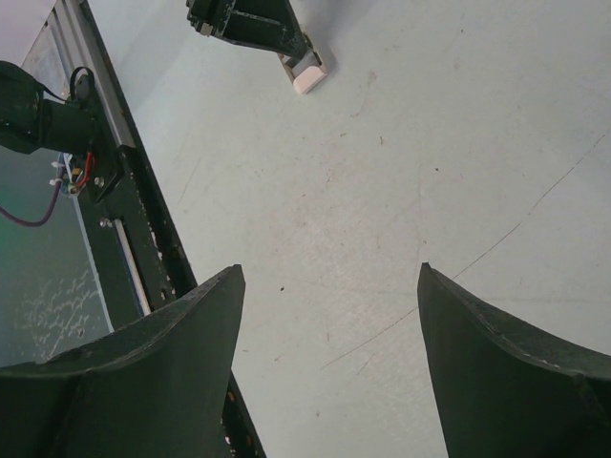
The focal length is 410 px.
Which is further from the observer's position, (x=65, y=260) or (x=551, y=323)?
(x=65, y=260)

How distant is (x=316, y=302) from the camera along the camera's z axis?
0.347m

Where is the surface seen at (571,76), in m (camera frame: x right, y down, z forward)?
(0.168, -0.096, 0.247)

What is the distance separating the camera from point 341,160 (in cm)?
34.6

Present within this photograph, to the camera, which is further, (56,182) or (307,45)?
(56,182)

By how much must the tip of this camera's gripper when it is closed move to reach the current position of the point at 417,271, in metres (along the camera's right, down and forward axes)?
(0.074, 0.014, 0.147)

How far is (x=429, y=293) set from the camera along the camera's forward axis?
0.426ft

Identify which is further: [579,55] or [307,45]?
[307,45]

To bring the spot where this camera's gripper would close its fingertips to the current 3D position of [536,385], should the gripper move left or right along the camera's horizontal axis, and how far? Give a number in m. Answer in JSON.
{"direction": "right", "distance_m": 0.027}

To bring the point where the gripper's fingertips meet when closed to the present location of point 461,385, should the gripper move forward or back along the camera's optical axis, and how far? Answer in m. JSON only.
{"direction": "back", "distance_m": 0.052}

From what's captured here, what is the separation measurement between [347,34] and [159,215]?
0.981 ft

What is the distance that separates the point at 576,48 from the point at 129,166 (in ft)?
1.586

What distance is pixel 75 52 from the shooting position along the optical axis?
0.660m

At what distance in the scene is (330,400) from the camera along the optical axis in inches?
13.00

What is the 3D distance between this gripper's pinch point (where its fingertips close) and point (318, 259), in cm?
20.1

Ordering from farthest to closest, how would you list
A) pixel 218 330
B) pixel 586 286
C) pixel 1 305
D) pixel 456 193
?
pixel 1 305 → pixel 456 193 → pixel 586 286 → pixel 218 330

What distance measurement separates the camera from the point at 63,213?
62.6 cm

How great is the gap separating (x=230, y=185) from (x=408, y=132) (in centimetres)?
19.4

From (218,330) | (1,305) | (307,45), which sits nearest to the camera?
(218,330)

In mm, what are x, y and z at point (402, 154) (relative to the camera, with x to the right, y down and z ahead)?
(75, -58, 313)

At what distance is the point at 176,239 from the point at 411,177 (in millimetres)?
289

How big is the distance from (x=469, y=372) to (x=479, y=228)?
0.200 m

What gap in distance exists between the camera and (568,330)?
235 millimetres

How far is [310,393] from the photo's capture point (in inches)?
13.45

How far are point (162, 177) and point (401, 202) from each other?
0.307 m

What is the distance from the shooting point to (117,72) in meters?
0.585

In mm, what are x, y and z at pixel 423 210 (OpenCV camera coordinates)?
(87, -14, 298)
